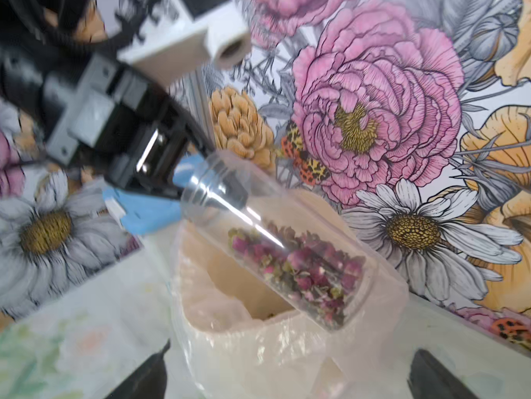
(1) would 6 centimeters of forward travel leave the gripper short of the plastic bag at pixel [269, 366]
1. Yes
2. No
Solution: 1
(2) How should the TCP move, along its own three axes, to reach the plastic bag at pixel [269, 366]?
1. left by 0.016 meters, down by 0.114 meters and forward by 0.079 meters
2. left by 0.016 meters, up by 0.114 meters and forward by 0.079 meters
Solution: 1
